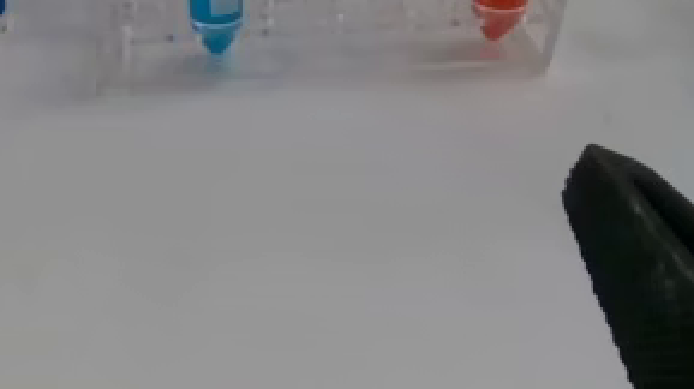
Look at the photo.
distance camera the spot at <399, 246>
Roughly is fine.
approx. 326 mm
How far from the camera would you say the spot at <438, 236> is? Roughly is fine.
approx. 332 mm
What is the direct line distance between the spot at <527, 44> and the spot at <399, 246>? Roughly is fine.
approx. 163 mm
